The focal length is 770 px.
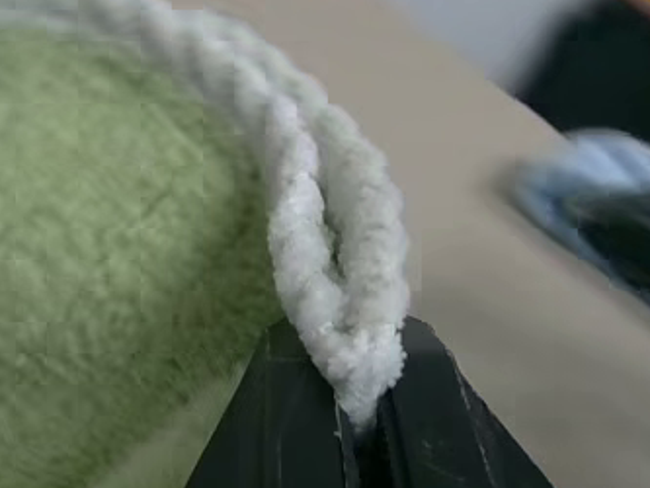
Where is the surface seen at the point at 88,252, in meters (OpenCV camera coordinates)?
(-0.030, 0.001, 0.095)

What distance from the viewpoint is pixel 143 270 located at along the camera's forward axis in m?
0.095

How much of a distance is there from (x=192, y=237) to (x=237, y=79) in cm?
2.1

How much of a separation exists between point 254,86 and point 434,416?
4.8 cm

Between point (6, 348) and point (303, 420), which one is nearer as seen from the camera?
point (303, 420)

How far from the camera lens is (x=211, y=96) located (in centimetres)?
9.8

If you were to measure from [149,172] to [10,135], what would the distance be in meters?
0.020

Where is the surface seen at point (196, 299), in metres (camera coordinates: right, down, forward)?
(-0.016, 0.007, 0.096)

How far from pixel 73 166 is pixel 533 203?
1.443 feet

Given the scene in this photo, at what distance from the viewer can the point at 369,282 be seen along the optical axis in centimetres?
7.9

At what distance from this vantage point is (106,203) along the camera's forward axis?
96 mm

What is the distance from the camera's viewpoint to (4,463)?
0.096m

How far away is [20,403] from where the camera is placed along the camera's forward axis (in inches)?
3.80

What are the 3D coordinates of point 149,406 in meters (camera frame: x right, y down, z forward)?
(-0.022, 0.021, 0.095)

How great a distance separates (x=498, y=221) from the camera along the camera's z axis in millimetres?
485

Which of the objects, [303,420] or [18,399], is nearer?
[303,420]

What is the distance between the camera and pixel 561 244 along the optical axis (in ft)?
1.628

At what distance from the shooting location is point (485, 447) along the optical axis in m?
0.069

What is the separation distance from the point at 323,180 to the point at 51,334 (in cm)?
4.0

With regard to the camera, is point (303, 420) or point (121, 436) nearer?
point (303, 420)

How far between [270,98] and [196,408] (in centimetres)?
4.0
